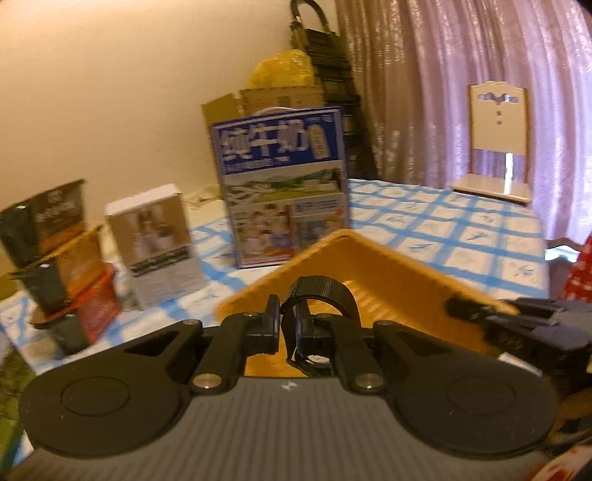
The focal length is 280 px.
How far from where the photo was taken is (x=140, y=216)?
0.396 metres

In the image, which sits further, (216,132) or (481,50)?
(481,50)

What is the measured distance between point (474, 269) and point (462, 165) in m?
1.314

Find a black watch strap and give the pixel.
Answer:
[322, 296]

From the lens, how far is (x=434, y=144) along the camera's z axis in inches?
57.51

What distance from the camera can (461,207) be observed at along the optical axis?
665mm

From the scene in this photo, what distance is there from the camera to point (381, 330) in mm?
87

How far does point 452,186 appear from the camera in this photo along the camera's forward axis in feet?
3.522

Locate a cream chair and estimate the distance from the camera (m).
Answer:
[496, 148], 1.117 m

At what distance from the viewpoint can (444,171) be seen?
1.494 m

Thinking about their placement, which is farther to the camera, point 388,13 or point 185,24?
point 388,13

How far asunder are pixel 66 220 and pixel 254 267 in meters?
0.358

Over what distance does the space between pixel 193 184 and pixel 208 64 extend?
632mm

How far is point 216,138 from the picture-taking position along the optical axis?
0.447 m

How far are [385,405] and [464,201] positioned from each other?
83.9 cm

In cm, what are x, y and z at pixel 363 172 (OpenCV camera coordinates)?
(54.9, -44.5, 191.8)

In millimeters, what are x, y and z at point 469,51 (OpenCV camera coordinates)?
(1039, -1042, 1048)

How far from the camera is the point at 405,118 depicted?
159.1 cm

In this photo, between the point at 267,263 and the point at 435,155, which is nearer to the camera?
the point at 267,263
